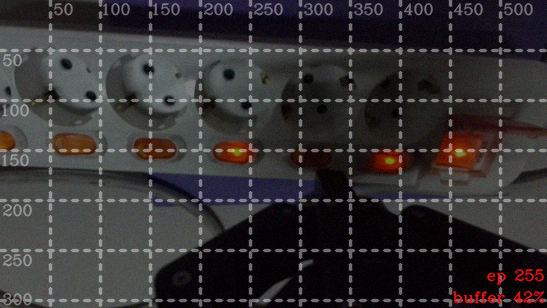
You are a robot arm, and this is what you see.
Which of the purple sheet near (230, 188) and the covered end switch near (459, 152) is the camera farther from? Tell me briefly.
The purple sheet sits farther back.

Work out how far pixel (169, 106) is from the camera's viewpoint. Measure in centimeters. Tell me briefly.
It's about 17.2 centimeters away.

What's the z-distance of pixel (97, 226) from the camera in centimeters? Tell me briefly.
Somewhere near 23.5 centimeters.

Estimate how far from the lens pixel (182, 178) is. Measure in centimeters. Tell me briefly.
Estimated at 21.6 centimeters.

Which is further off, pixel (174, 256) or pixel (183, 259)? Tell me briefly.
Pixel (174, 256) is further.

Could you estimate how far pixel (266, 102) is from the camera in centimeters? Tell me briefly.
Roughly 16.8 centimeters from the viewpoint.

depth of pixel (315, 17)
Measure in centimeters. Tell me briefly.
Pixel (315, 17) sits about 17.3 centimeters away.

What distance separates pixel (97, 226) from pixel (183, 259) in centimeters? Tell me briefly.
Approximately 17.9 centimeters.

